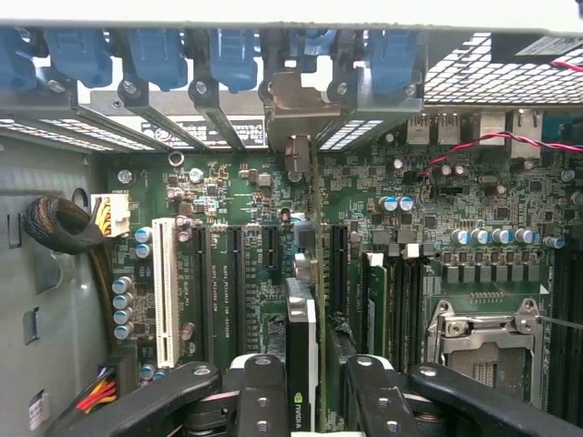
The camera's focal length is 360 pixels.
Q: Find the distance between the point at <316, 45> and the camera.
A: 9.6 centimetres
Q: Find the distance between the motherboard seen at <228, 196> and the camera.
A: 21.4 centimetres
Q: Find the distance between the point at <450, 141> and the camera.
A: 20.2 centimetres
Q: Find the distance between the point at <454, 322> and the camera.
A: 22.1 centimetres
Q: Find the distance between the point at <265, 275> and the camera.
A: 21.9 centimetres
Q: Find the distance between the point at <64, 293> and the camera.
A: 17.9 centimetres
